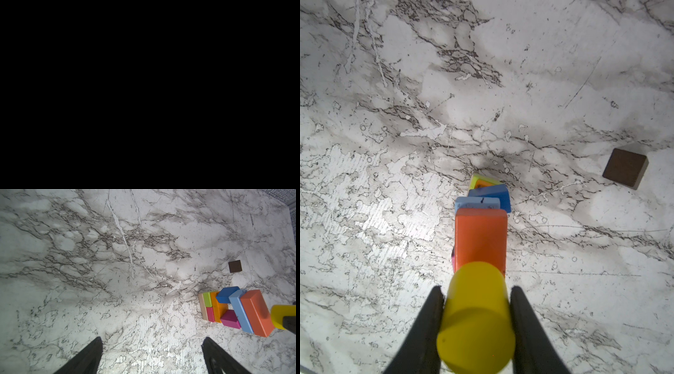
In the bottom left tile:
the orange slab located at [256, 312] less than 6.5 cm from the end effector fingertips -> no
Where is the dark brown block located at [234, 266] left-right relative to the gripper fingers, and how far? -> 23 cm right
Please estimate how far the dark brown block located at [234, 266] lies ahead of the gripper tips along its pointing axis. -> approx. 22 cm
